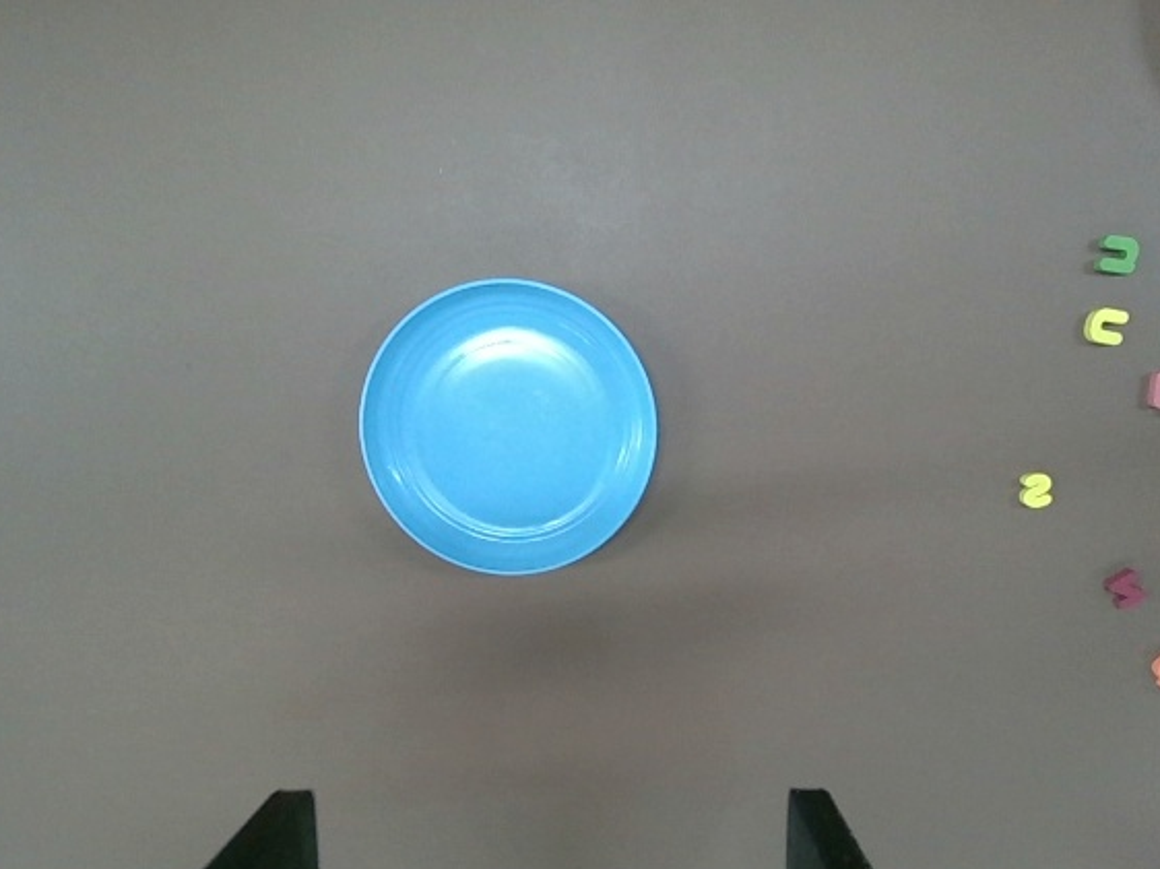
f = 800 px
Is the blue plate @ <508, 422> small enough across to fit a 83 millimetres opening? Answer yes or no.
No

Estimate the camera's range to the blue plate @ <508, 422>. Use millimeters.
546 millimetres

